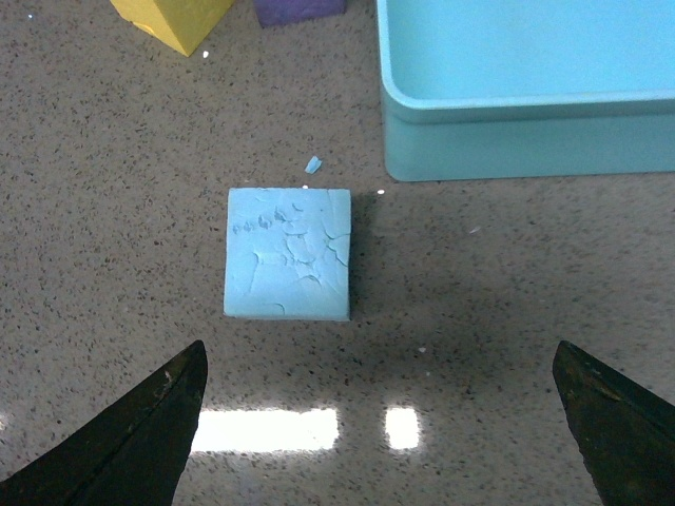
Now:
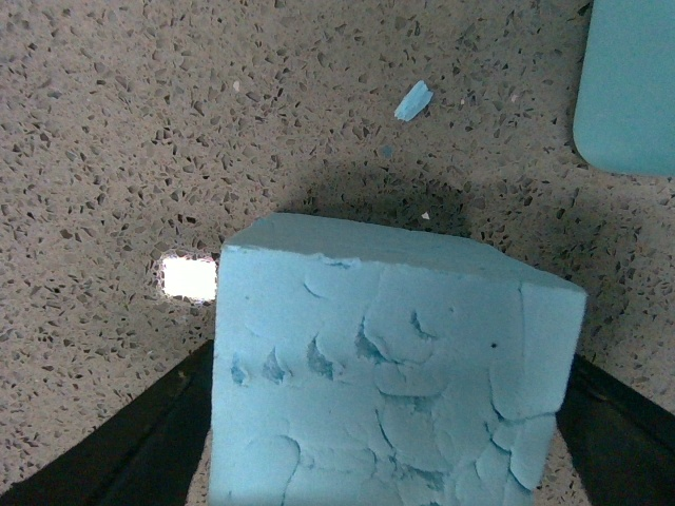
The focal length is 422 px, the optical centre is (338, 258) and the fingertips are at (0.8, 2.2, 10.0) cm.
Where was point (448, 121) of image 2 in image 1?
[331, 172]
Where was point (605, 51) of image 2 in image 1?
[390, 133]
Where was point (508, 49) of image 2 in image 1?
[352, 140]
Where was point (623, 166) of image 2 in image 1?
[405, 177]
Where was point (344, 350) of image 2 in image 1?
[271, 218]
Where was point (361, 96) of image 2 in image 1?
[290, 166]
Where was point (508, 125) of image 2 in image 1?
[358, 170]
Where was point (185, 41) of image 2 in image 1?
[213, 155]
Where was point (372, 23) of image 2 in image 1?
[292, 138]
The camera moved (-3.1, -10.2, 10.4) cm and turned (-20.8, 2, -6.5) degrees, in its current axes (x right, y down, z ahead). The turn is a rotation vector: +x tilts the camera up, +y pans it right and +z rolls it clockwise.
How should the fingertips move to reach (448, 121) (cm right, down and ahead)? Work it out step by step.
Match in image 1: (331, 172)
Lens distortion: small
With the camera's turn undone = (331, 172) rotated by (20.8, -2, 6.5) degrees = (335, -10)
Disparity in y = -10 - 121 = -131 px
Pixels from centre = -10 - 258 = -268 px
Depth = (focal length * move down - pixels from centre * move ahead) / disparity = (422 * (-10.2) - (-268) * 10.4) / (-131) = (-4304.4 - (-2787.2)) / (-131) = -1517.2 / (-131) = 11.6 cm
Right of the camera = (x - centre x) * depth / focal length = (448 - 338) * 11.6 / 422 = 3.0 cm
Down from the camera = (y - centre y) * depth / focal length = (121 - 258) * 11.6 / 422 = -3.8 cm
From the fingertips = (right, down, depth) - fingertips = (3.0, -3.8, 11.6) - (0.8, 2.2, 10.0) = (2.2, -6.0, 1.6) cm
Between the fingers? no
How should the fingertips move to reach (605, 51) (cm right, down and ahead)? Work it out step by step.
Match in image 1: (390, 133)
Lens distortion: small
With the camera's turn undone = (390, 133) rotated by (20.8, -2, 6.5) degrees = (410, -54)
Disparity in x = 410 - 605 = -195 px
Pixels from centre = 410 - 338 = 72 px
Depth = (focal length * move right - pixels from centre * move ahead) / disparity = (422 * (-3.1) - 72 * 10.4) / (-195) = (-1308.2 - 748.8) / (-195) = -2057 / (-195) = 10.5 cm
Right of the camera = (x - centre x) * depth / focal length = (605 - 338) * 10.5 / 422 = 6.6 cm
Down from the camera = (y - centre y) * depth / focal length = (51 - 258) * 10.5 / 422 = -5.2 cm
From the fingertips = (right, down, depth) - fingertips = (6.6, -5.2, 10.5) - (0.8, 2.2, 10.0) = (5.8, -7.4, 0.5) cm
Between the fingers? no
